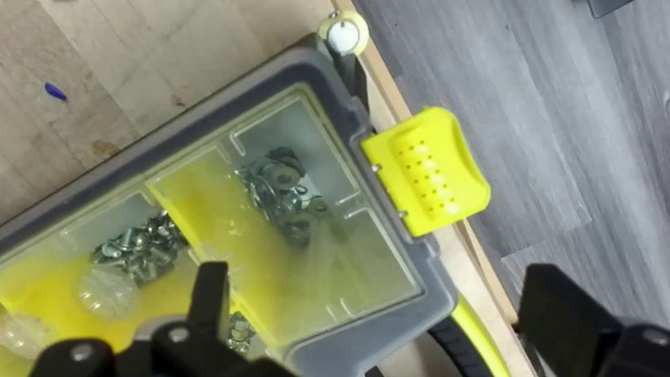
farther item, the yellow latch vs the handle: The handle.
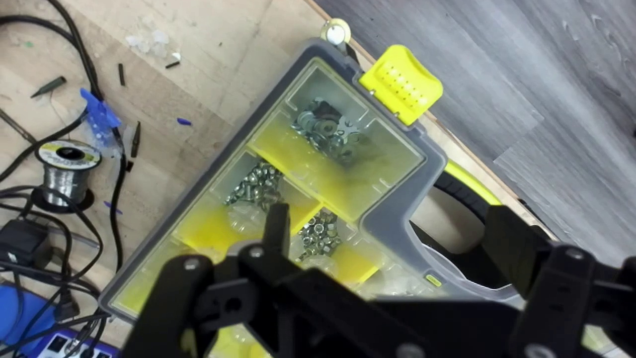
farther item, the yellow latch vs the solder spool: The solder spool.
